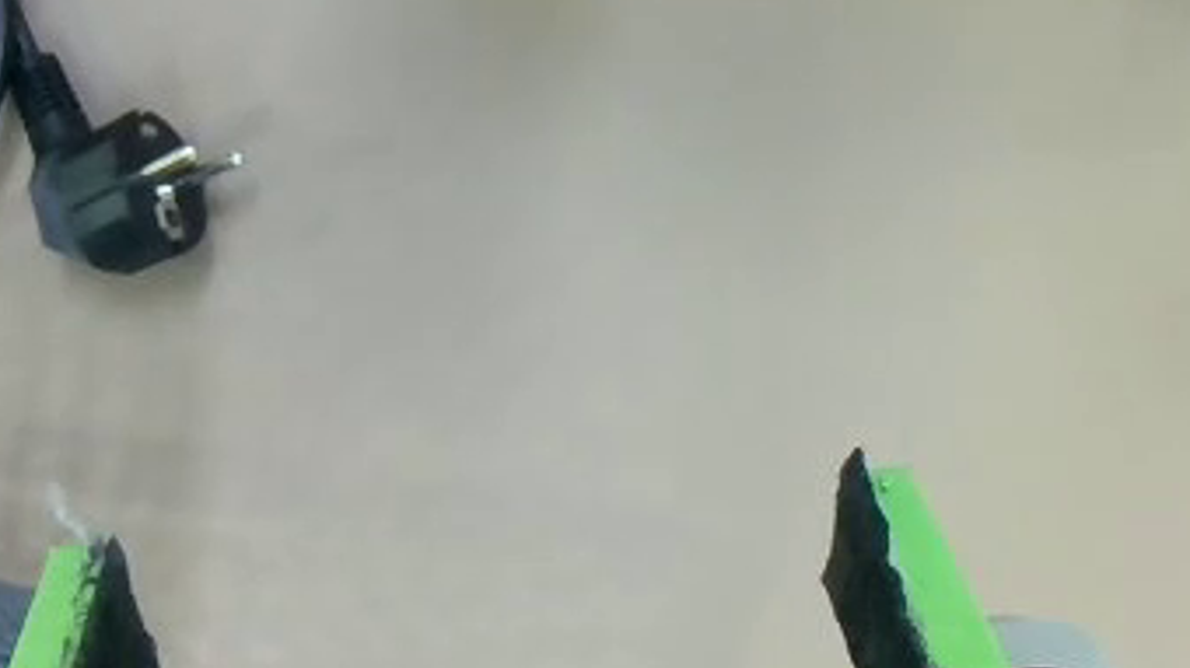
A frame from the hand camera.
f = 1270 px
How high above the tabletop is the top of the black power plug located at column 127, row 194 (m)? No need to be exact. 0.03
